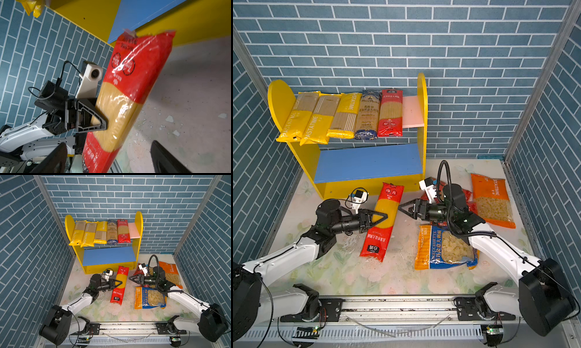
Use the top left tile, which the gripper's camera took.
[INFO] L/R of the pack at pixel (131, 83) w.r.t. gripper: Right.
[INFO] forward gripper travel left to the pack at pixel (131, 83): 0.05 meters.
